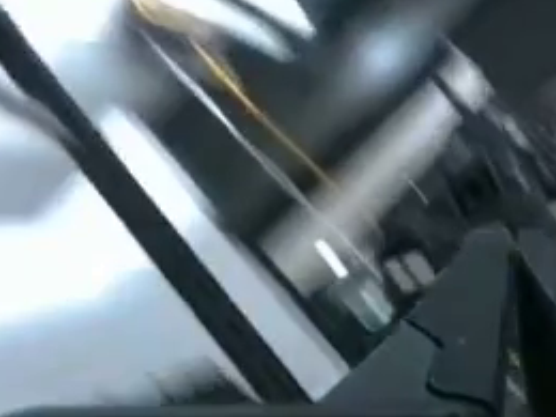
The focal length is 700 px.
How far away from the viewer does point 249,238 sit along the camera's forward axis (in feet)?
10.048

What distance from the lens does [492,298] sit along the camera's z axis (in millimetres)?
78

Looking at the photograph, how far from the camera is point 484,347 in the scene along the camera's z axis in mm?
67

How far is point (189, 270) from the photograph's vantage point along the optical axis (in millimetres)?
910

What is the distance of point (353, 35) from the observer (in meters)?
2.863

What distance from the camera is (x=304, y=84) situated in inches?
115.80

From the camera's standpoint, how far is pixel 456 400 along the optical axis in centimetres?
5.8
